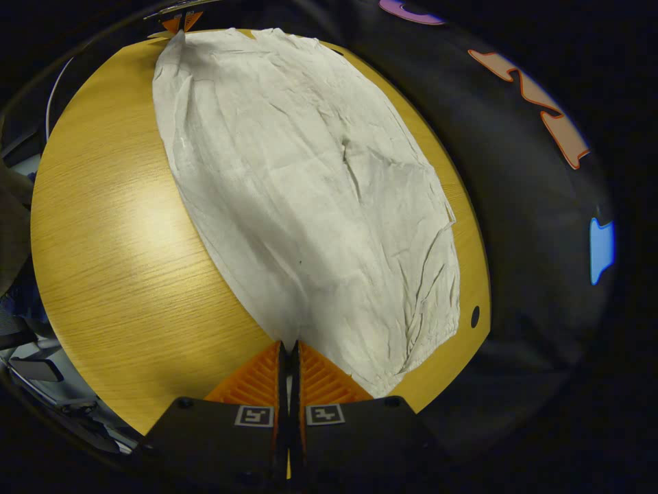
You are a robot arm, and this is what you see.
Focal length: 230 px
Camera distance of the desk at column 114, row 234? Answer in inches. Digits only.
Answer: 4.4
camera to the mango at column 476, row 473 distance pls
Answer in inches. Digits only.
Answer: Mango not found.
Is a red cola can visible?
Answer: No.
